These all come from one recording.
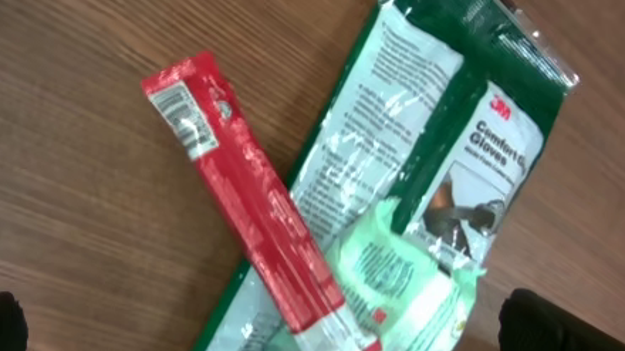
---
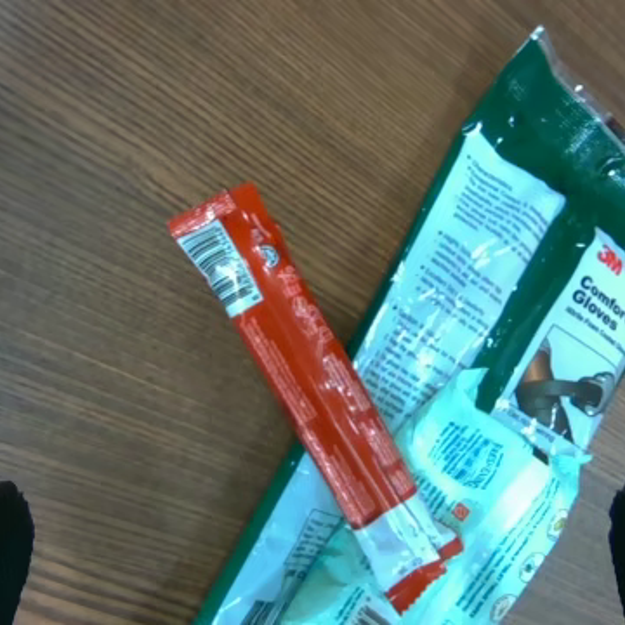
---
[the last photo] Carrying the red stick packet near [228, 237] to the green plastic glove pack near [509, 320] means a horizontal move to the right in the frame.
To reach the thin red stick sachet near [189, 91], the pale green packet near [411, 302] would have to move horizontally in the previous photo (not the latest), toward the left.
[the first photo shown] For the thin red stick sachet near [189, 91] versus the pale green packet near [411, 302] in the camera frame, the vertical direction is up.
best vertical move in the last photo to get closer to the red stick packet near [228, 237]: up
